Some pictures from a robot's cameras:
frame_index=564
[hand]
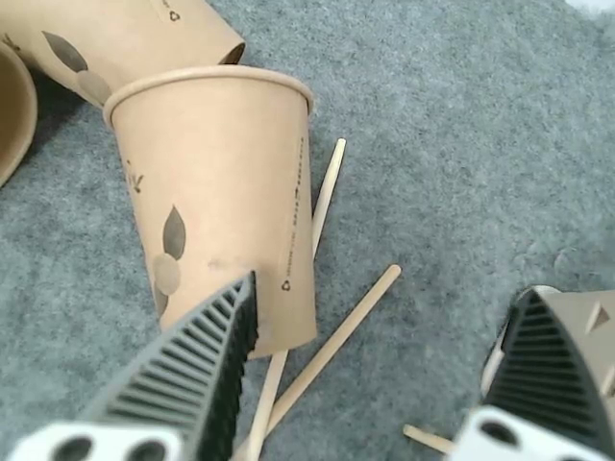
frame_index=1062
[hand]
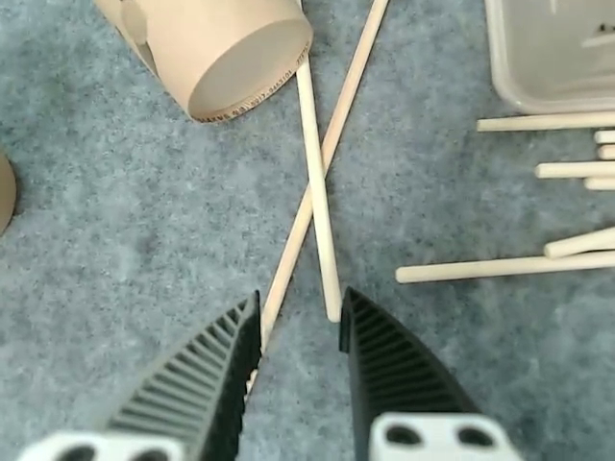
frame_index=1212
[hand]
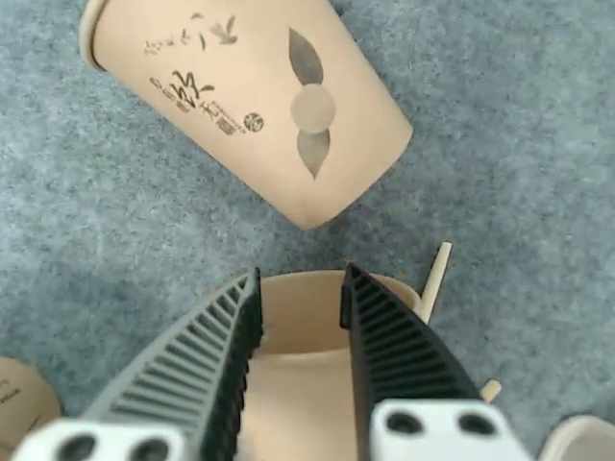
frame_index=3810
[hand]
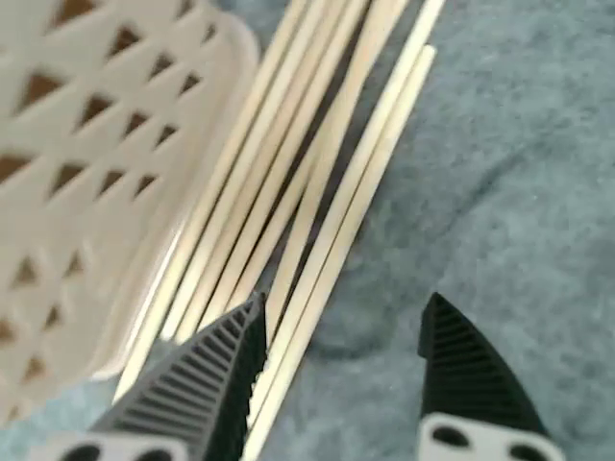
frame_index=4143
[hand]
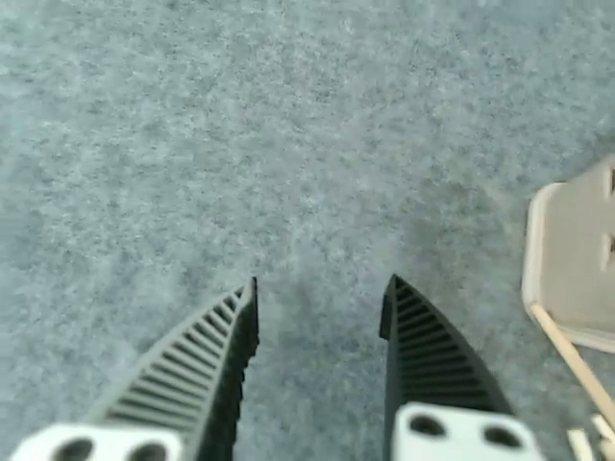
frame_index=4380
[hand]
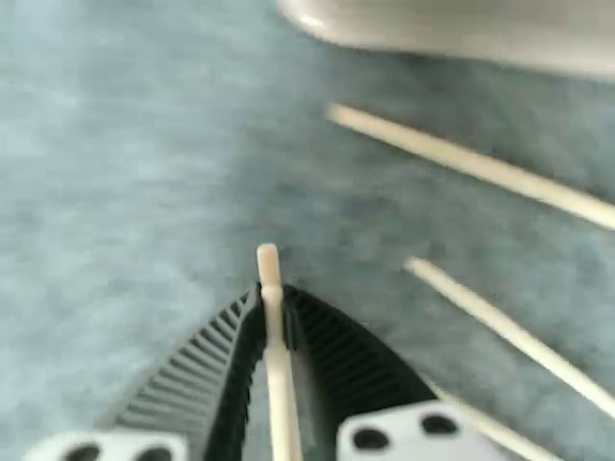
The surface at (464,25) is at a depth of 4.5 in.
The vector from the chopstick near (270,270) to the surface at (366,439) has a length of 2.5 in.
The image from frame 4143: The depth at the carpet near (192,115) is 7.6 in.
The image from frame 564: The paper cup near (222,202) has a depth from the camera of 5.2 in.
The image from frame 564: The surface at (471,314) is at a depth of 8.5 in.
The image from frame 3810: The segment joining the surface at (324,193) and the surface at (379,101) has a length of 1.3 in.
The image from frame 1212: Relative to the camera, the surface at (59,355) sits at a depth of 6.8 in.
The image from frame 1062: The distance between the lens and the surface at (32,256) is 6.9 in.
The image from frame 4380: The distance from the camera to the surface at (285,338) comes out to 4.8 in.
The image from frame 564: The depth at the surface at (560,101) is 10.6 in.
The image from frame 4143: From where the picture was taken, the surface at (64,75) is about 7.5 in away.
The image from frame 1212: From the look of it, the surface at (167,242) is 6.9 in from the camera.
